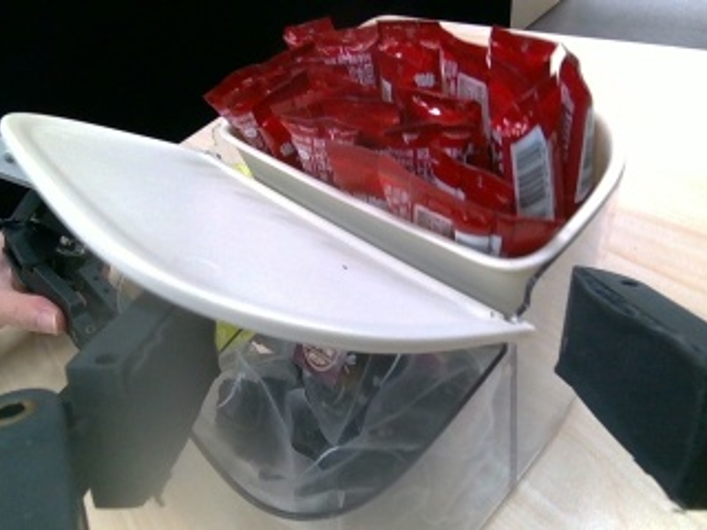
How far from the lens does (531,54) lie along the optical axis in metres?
0.144

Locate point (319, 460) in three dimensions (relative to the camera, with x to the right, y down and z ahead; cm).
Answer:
(-1.0, 5.9, 14.5)

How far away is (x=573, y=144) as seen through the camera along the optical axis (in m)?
0.138

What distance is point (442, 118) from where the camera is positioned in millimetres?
150

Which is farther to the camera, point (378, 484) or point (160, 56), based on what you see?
point (160, 56)

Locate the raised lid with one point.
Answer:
(210,241)

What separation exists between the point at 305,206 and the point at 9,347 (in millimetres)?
321

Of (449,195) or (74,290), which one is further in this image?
(74,290)

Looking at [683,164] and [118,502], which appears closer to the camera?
[118,502]

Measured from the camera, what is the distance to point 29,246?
0.271 m

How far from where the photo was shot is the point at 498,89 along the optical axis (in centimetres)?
14.9

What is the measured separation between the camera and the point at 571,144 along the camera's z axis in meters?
0.138

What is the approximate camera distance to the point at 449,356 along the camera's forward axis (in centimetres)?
13.6

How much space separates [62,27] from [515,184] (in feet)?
2.506

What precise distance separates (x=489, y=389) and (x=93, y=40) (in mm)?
789

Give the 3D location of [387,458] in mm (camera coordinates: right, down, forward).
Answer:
(9, 53, 132)

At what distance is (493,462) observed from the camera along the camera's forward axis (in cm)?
16.5

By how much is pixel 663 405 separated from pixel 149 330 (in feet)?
0.262
